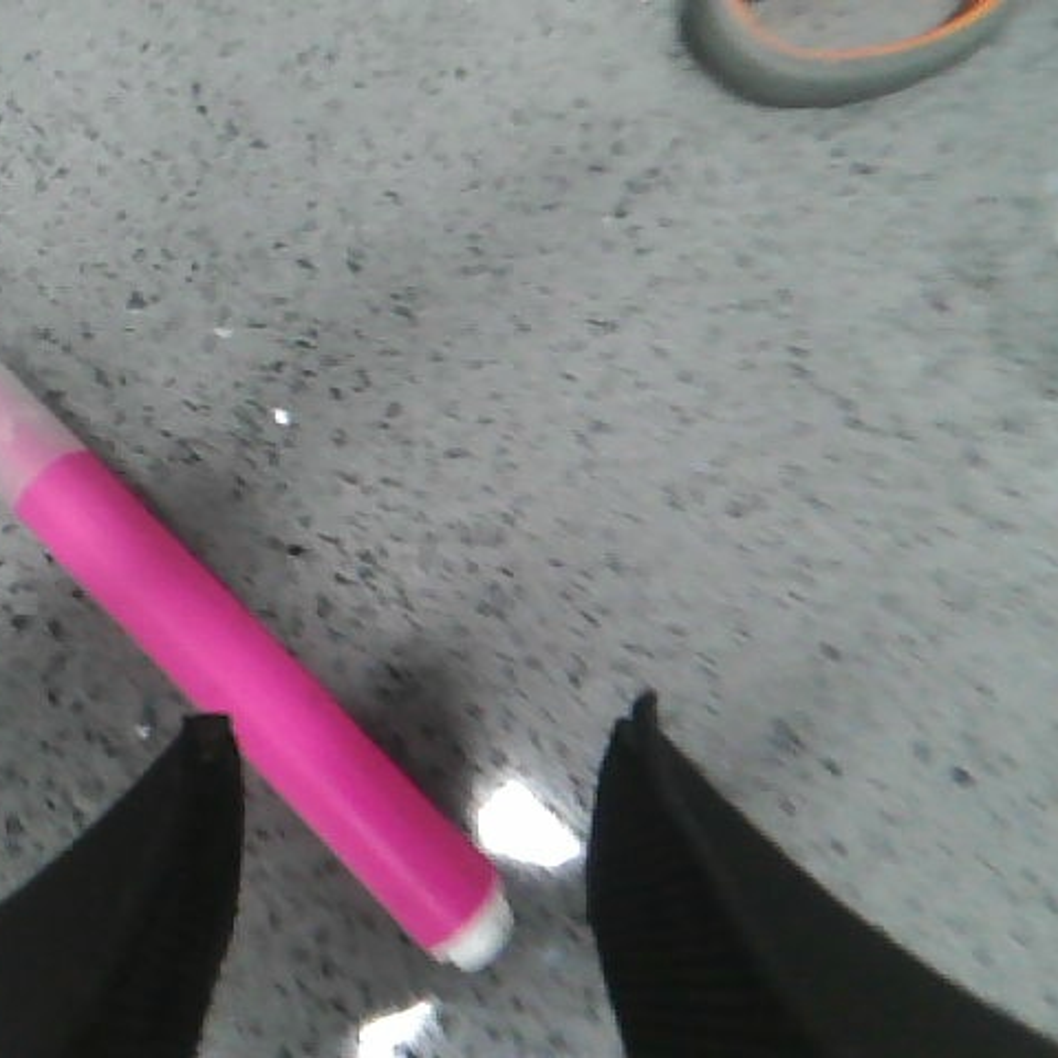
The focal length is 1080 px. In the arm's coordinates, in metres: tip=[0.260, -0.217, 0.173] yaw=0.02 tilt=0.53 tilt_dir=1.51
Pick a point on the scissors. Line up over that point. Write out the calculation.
Scissors: at (757, 65)
Where the gripper would land: (397, 759)
Offset right in the image ≈ 0.061 m
Offset up in the image ≈ 0.124 m
Image right, in the arm's axes = (cos(yaw), sin(yaw)) = (cos(0.02), sin(0.02)) = (1.000, 0.020)
Image up, in the arm's axes = (-sin(yaw), cos(yaw)) = (-0.020, 1.000)
Move = offset right × image right + offset up × image up = 0.061 × (1.000, 0.020) + 0.124 × (-0.020, 1.000) = (0.059, 0.125) m
Target = tip + move = (0.260, -0.217) + (0.059, 0.125) = (0.319, -0.092) m
Distance to move = √(0.059² + 0.125²) = 0.138 m
Lined up before moving (within 0.02 m)? 0.138 ≥ 0.02, so no
